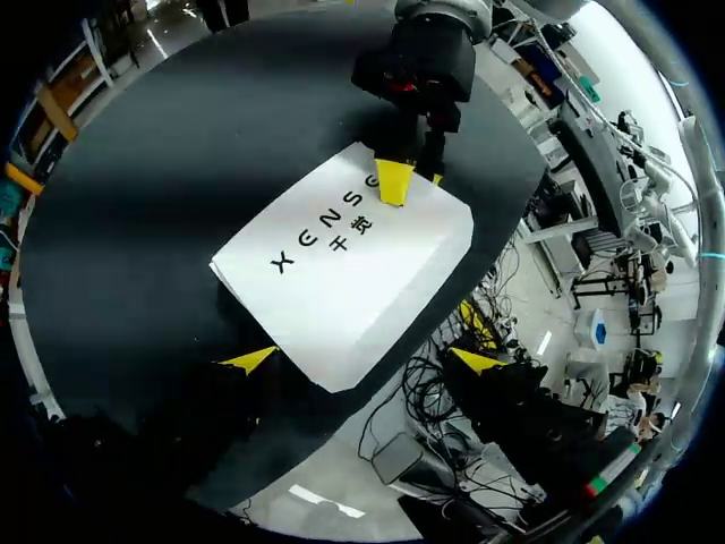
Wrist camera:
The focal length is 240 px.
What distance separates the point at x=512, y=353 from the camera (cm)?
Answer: 119.9
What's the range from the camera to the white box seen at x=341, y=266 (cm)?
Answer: 17.7
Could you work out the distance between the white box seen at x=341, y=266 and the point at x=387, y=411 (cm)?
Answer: 96.0
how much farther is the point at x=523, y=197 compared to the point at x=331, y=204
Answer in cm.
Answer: 16.3
